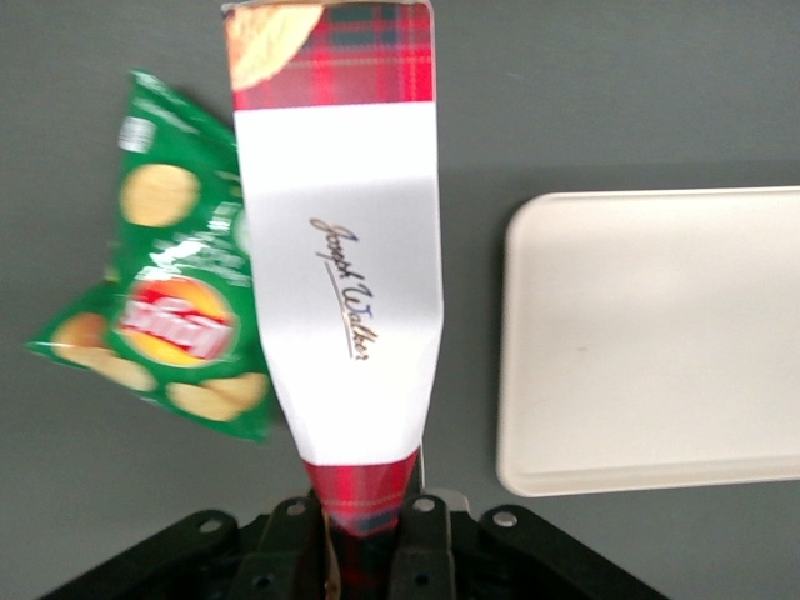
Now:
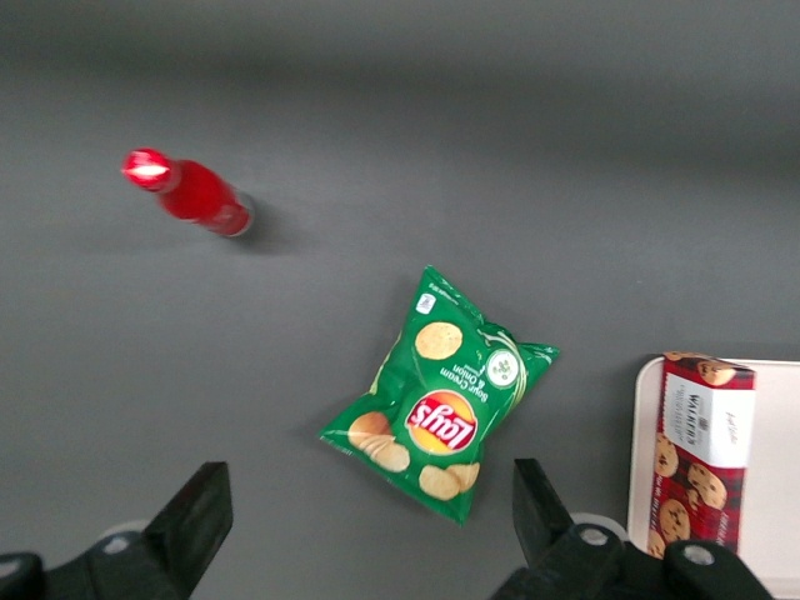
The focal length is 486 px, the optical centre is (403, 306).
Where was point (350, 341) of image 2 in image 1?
[66, 204]
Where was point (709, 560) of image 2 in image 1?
on the gripper
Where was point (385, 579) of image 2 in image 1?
[195, 501]
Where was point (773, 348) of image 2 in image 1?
[709, 172]
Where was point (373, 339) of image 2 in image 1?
[101, 198]
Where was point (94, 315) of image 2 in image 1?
out of view
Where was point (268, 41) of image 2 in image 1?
out of view
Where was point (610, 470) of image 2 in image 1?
[474, 355]
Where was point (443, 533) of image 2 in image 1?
[258, 446]
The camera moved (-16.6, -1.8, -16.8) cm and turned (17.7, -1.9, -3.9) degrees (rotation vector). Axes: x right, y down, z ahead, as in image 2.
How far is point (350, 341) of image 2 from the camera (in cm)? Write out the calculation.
In image 1: (66, 204)
Lens distortion: small
With the camera's turn undone = (66, 204) rotated by (-17.7, 1.9, 3.9) degrees = (99, 335)
Shift in x = 99 - 350 = -251 px
Pixels from centre = 99 - 403 = -304 px
Depth = (focal length × move right - pixels from centre × move ahead) / shift = (486 × (-16.6) - (-304) × (-16.8)) / (-251) = (-8067.6 - 5107.2) / (-251) = -13174.8 / (-251) = 52.5 cm
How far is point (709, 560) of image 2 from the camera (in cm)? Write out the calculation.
In image 1: it moves with the camera, so can't triangulate
Estimated depth ≈ 9.2 cm
